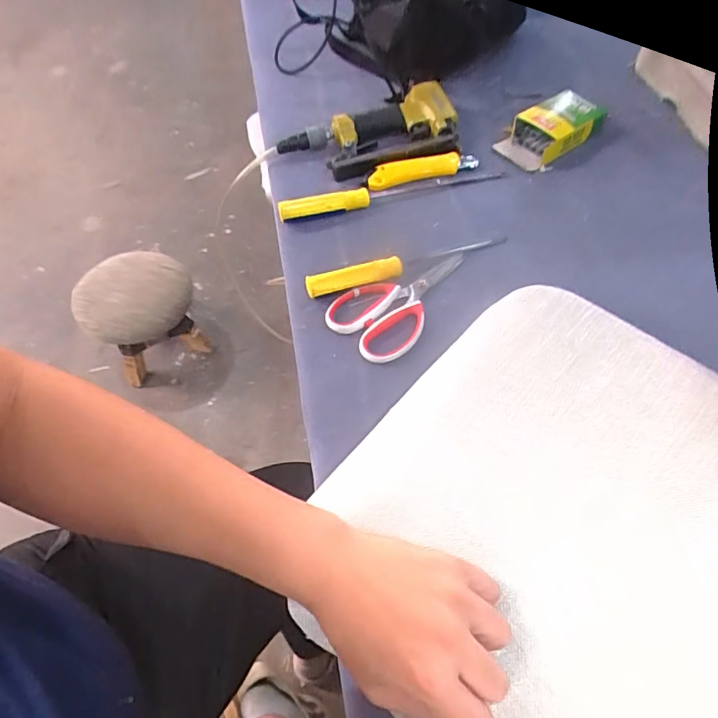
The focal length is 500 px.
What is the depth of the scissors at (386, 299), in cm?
56.9
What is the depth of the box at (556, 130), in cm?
70.3
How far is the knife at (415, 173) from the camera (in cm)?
67.1
